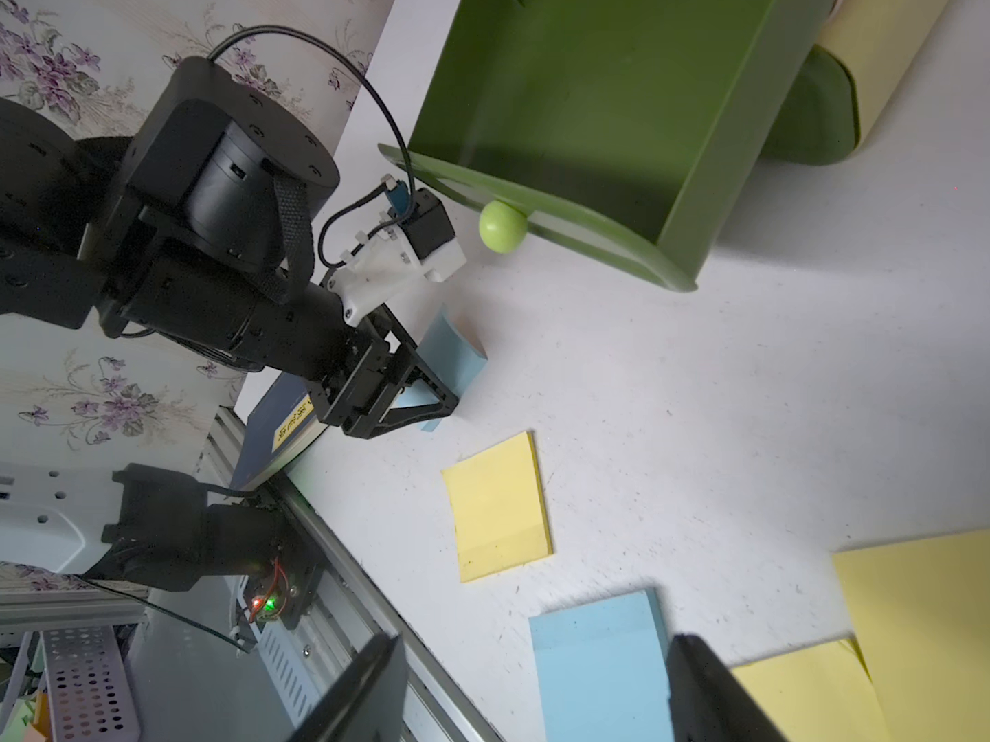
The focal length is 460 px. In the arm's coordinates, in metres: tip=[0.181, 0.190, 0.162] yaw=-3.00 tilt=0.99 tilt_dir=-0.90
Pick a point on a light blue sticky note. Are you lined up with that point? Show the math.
Light blue sticky note: pixel (601, 646)
Spot straight below the gripper: (736, 613)
Error right in the picture: about -0.065 m
Error up in the picture: about -0.017 m
Picture right, in the arm's axes = (cos(yaw), sin(yaw)) = (cos(-3.00), sin(-3.00)) = (-0.990, -0.141)
Picture up, in the arm's axes = (-sin(yaw), cos(yaw)) = (0.141, -0.990)
Move = error right * picture right + error up * picture up = -0.065 * (-0.990, -0.141) + (-0.017) * (0.141, -0.990) = (0.062, 0.026) m
Goal = tip + move = (0.181, 0.190) + (0.062, 0.026) = (0.243, 0.216) m
Distance to move = sqrt(0.062^2 + 0.026^2) = 0.067 m
Lined up (within 0.02 m)? 0.067 >= 0.02, so no
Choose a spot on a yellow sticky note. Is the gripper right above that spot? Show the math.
Yellow sticky note: pixel (496, 499)
Spot straight below the gripper: (736, 613)
Error right in the picture: about -0.143 m
Error up in the picture: about 0.059 m
Picture right, in the arm's axes = (cos(yaw), sin(yaw)) = (cos(-3.00), sin(-3.00)) = (-0.990, -0.141)
Picture up, in the arm's axes = (-sin(yaw), cos(yaw)) = (0.141, -0.990)
Move = error right * picture right + error up * picture up = -0.143 * (-0.990, -0.141) + 0.059 * (0.141, -0.990) = (0.150, -0.038) m
Goal = tip + move = (0.181, 0.190) + (0.150, -0.038) = (0.331, 0.152) m
Distance to move = sqrt(0.150^2 + (-0.038)^2) = 0.155 m
Lined up (within 0.02 m)? 0.155 >= 0.02, so no
